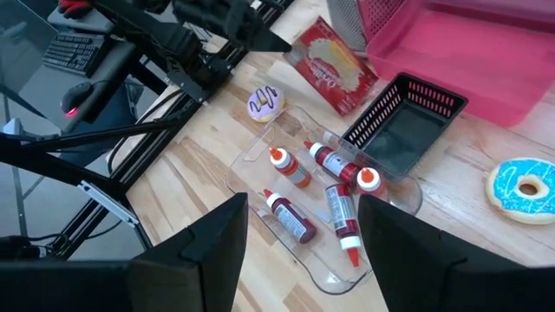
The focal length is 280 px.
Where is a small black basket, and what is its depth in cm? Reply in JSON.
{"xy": [409, 115], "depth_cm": 46.6}
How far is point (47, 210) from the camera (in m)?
2.52
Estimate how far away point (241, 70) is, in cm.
71.3
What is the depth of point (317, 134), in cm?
53.1
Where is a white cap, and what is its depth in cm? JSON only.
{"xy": [370, 186], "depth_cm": 34.8}
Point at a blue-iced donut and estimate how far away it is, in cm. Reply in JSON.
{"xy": [521, 173], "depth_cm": 34.1}
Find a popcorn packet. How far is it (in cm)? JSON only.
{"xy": [334, 70], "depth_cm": 49.4}
